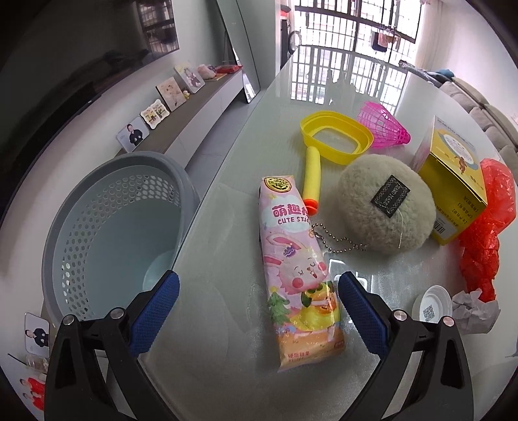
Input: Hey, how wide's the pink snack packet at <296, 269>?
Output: 3.5 centimeters
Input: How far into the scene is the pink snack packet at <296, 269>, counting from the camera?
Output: 10.4 centimeters
